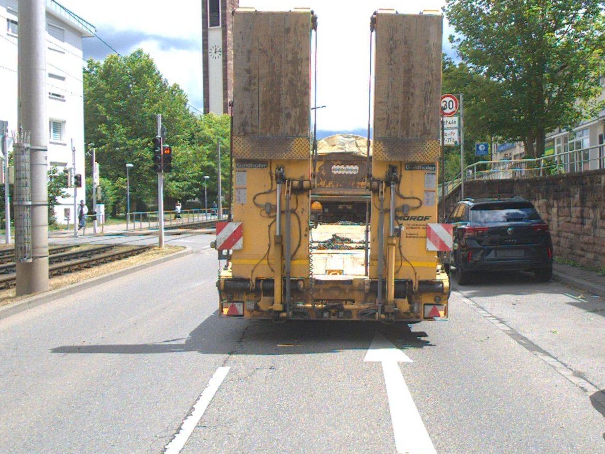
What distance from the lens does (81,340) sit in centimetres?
935

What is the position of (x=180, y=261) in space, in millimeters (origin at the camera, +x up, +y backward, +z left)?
(-835, -21516, 3117)

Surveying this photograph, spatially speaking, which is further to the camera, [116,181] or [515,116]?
[116,181]

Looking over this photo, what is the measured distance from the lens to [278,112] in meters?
8.83

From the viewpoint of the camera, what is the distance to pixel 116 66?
65.5m

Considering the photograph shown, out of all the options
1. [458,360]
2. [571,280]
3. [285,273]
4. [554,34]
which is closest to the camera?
[458,360]

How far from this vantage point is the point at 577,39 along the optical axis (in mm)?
25978

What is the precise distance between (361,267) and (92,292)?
6.23m

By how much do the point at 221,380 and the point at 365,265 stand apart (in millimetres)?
2809

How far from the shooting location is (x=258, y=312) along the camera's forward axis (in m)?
9.21

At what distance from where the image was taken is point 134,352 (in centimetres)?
867

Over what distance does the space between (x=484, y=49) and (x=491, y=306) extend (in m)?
14.7

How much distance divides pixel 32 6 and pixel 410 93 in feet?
25.6

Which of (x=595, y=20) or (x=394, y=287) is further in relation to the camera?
(x=595, y=20)

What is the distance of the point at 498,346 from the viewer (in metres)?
8.89

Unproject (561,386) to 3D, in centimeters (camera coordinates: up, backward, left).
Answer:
(-128, -686, -217)

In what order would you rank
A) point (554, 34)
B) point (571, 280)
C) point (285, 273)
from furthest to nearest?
point (554, 34), point (571, 280), point (285, 273)

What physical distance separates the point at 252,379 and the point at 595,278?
8.91 metres

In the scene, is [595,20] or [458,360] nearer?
[458,360]

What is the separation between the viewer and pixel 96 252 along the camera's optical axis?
27854mm

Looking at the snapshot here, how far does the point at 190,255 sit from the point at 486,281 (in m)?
10.5

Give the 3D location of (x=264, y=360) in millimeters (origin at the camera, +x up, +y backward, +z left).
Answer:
(-1253, -8215, 375)

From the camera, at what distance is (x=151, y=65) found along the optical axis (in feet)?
219
